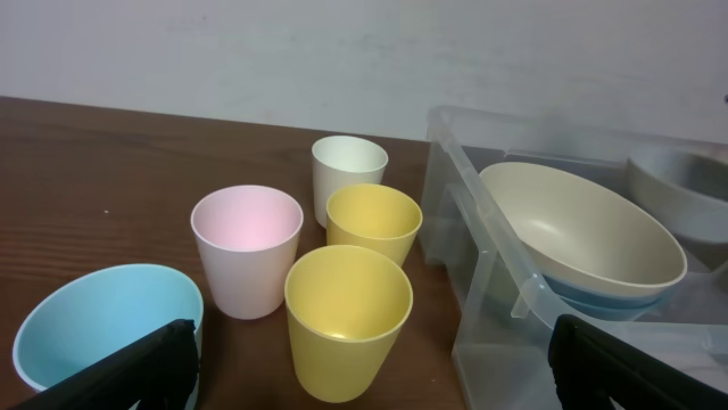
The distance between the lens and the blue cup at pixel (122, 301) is 21cm.
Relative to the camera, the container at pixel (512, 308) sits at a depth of 20cm.
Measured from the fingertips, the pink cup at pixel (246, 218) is 22cm away.
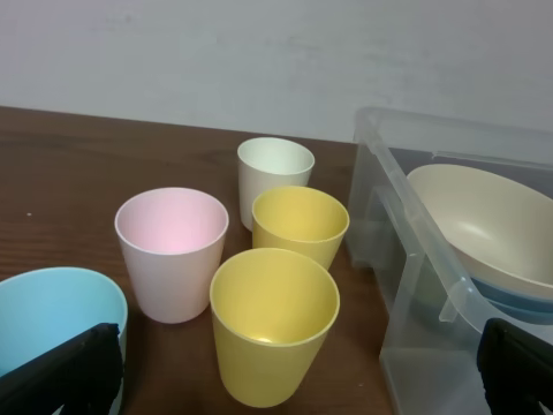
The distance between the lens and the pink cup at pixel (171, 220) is 29cm.
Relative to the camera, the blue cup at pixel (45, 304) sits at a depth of 21cm.
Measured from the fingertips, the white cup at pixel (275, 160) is 31cm away.
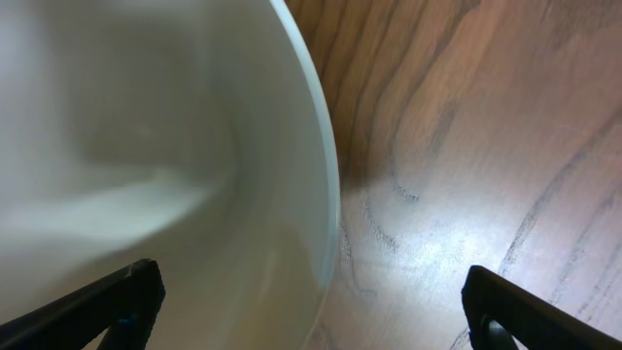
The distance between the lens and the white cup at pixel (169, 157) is 14cm.
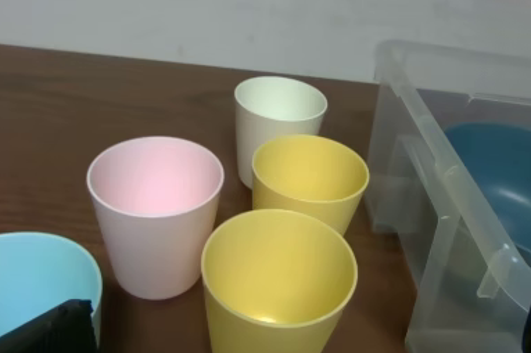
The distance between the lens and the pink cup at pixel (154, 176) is 29cm.
